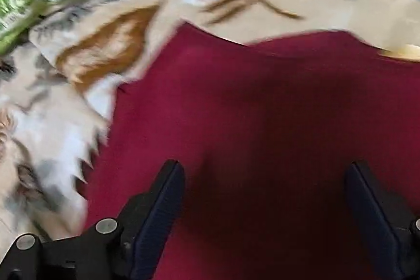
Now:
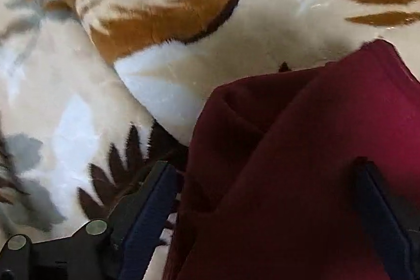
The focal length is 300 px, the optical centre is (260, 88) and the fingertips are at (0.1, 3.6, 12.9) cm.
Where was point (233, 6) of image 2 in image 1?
[143, 44]
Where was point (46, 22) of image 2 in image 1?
[52, 90]
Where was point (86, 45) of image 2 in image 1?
[73, 93]
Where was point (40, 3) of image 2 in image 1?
[47, 79]
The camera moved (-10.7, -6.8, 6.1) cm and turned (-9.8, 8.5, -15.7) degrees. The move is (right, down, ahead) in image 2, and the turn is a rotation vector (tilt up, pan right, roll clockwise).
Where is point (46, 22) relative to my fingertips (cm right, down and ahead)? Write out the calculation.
In image 1: (52, 90)
Lens distortion: too large to triangulate
Depth by eye: about 19.2 cm
Right of the camera: about -17.2 cm
Down from the camera: about -5.3 cm
From the fingertips = (right, down, depth) - fingertips = (-17.2, -5.3, 19.2) - (0.1, 3.6, 12.9) = (-17.3, -8.9, 6.3) cm
Would the fingertips close on that exact spot? no
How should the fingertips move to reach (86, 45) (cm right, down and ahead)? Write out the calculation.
In image 1: (73, 93)
Lens distortion: too large to triangulate
Depth by eye: about 17.2 cm
Right of the camera: about -11.4 cm
Down from the camera: about -2.8 cm
From the fingertips = (right, down, depth) - fingertips = (-11.4, -2.8, 17.2) - (0.1, 3.6, 12.9) = (-11.5, -6.4, 4.3) cm
Would the fingertips close on that exact spot? no
